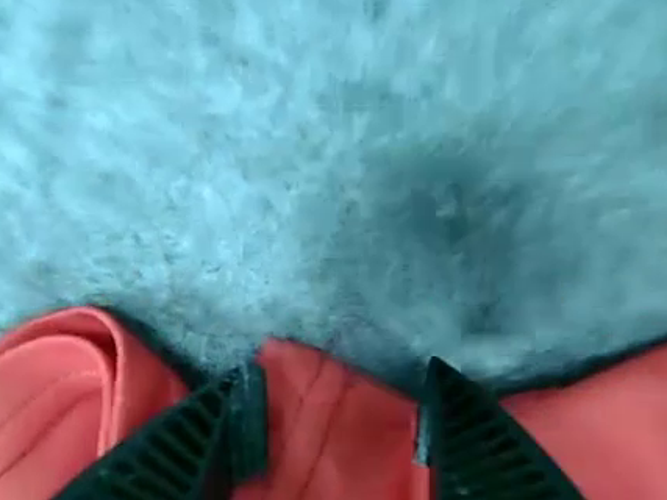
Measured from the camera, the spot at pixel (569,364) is 16 centimeters away.
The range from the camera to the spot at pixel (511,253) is 15 centimeters.
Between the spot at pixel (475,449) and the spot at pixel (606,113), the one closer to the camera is the spot at pixel (475,449).
